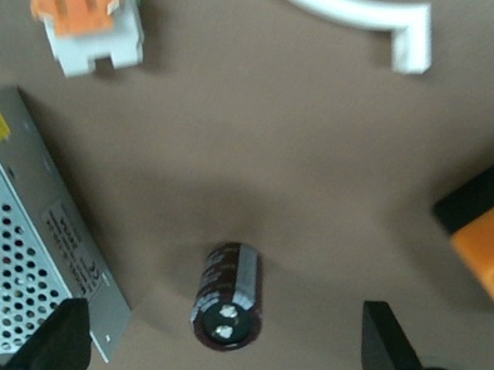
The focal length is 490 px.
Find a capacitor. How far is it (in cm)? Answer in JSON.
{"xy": [228, 294], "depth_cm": 19.6}
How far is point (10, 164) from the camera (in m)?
0.197
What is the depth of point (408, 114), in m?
0.222
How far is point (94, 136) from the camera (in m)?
0.227
